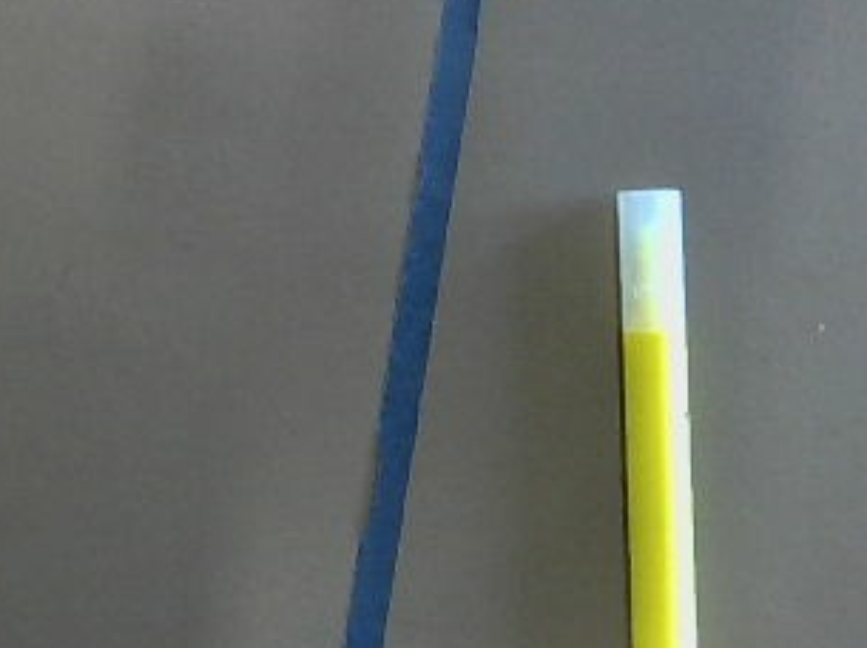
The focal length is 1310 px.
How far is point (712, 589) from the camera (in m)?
0.335
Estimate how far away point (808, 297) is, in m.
0.338
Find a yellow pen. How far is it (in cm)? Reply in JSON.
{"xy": [660, 467], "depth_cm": 32.8}
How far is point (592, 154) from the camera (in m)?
0.343
